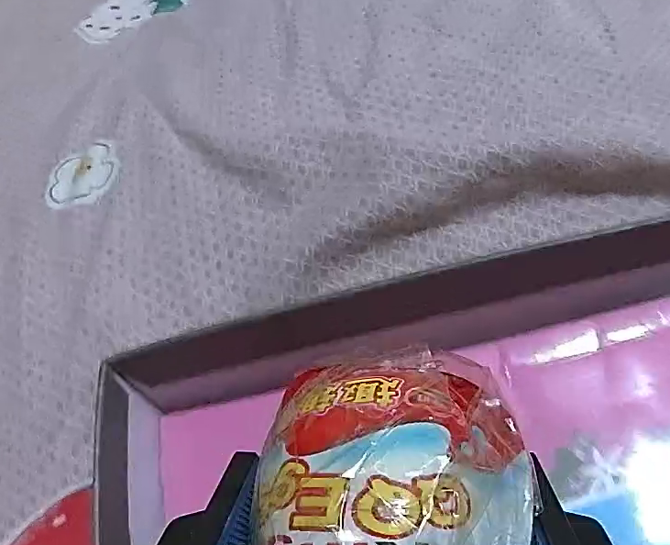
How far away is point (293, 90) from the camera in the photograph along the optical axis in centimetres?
21.4

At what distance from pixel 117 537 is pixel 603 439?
12.1 centimetres

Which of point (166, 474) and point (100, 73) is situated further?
point (100, 73)

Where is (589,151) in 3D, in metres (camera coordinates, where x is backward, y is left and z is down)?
(-0.166, -0.081, -0.040)

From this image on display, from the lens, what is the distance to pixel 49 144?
234 millimetres

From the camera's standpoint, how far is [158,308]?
17.1cm

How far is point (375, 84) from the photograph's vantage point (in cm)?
20.7

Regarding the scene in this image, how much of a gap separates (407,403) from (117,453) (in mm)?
78

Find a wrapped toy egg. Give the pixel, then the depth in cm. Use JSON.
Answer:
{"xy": [390, 517], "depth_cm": 7.7}

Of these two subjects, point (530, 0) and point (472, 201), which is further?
point (530, 0)

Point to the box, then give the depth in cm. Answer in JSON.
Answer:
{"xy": [143, 417], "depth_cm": 14.2}

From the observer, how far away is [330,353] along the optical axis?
0.14 metres

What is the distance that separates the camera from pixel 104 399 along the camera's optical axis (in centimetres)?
13.0

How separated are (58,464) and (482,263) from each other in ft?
0.44

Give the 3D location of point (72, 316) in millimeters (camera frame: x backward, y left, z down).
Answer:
(-177, 89, 13)

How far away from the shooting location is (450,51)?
21.2 centimetres

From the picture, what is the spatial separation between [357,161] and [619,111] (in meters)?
0.10

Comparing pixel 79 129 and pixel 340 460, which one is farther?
pixel 79 129

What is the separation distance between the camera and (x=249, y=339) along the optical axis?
13.6cm
